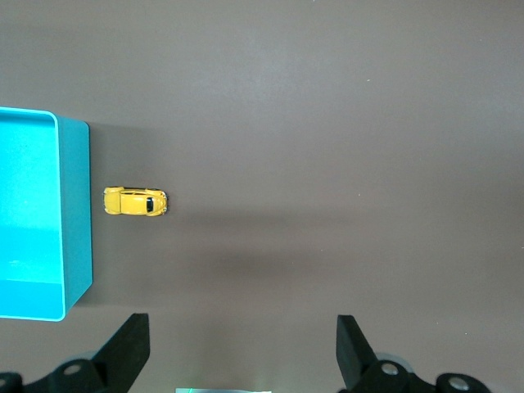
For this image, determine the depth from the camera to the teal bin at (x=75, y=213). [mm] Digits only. 499
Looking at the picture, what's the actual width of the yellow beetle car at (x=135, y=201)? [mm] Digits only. 44
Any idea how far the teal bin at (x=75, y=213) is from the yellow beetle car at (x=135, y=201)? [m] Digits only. 0.091
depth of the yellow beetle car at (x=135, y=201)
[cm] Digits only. 52.9
